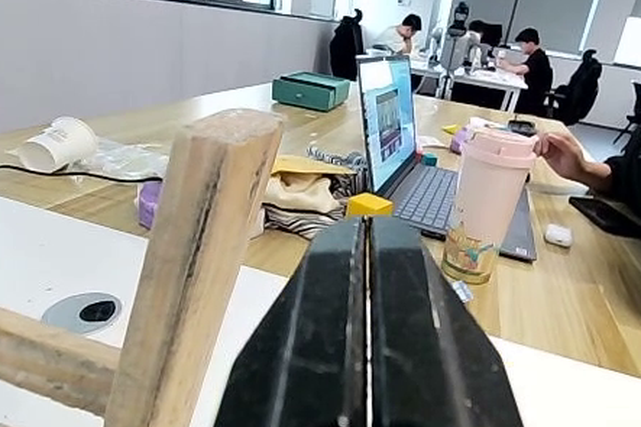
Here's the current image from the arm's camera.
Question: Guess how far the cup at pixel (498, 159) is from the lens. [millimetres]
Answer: 490 mm

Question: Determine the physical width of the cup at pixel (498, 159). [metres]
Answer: 0.070 m

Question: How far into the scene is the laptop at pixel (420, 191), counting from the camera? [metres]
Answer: 0.764 m

